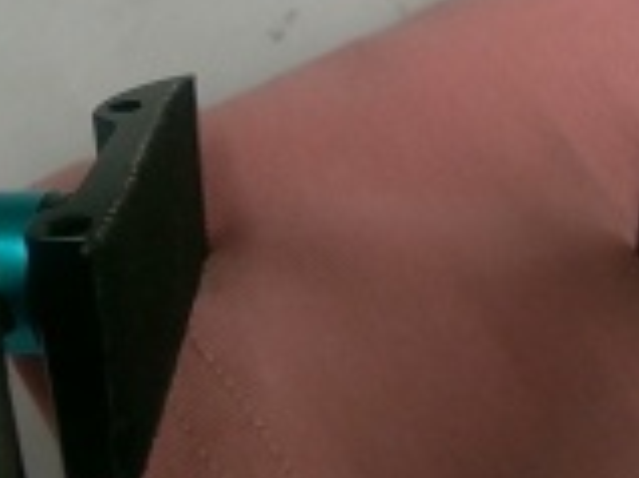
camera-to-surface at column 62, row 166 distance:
4.8 in
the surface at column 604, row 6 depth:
4.7 in
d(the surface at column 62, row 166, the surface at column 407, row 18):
2.4 in
